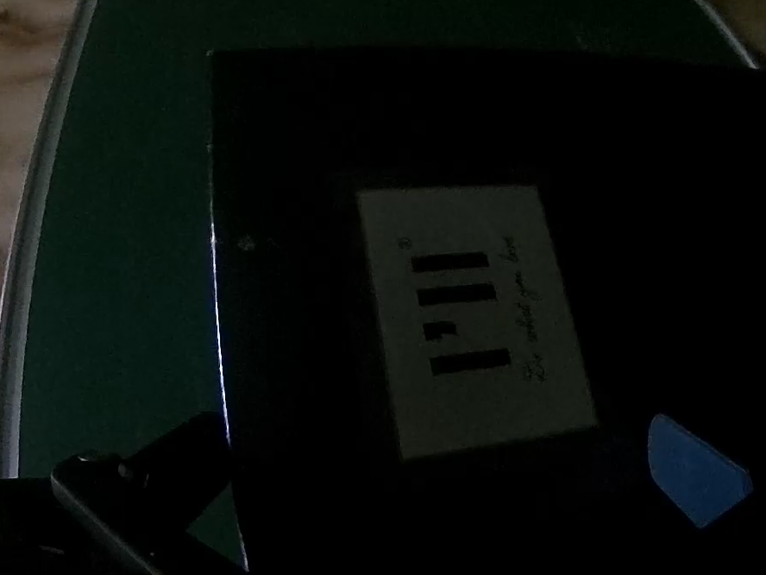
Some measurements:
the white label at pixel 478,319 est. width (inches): 1.8
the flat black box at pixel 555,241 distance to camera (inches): 6.1
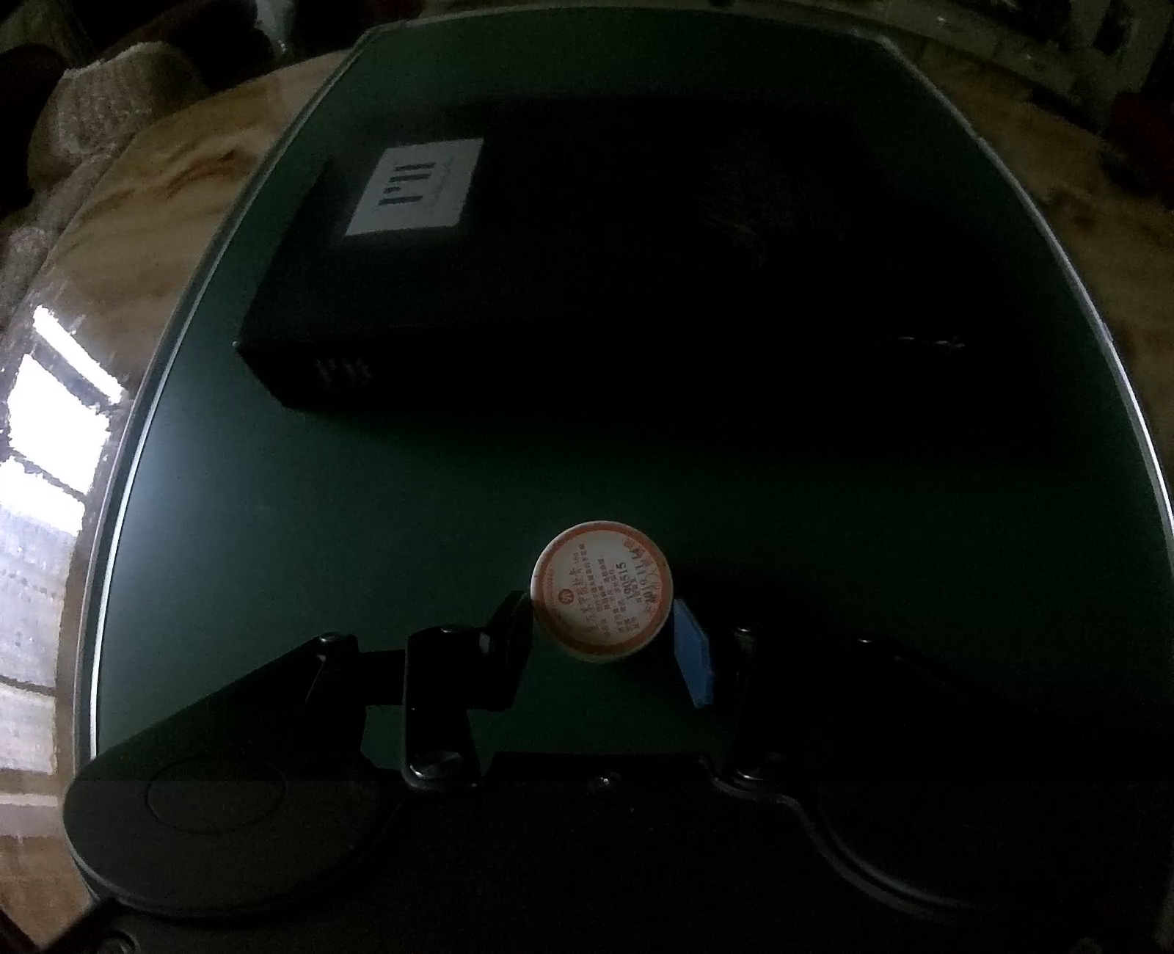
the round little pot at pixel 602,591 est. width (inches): 1.5
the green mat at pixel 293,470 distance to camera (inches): 7.8
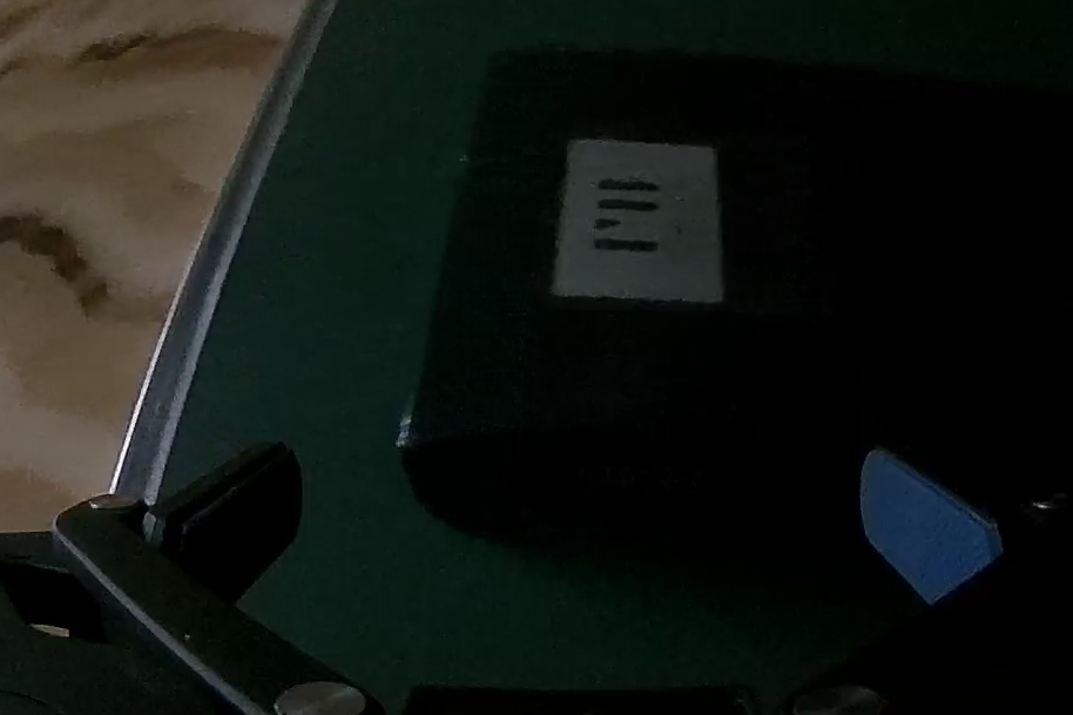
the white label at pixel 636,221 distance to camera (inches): 10.4
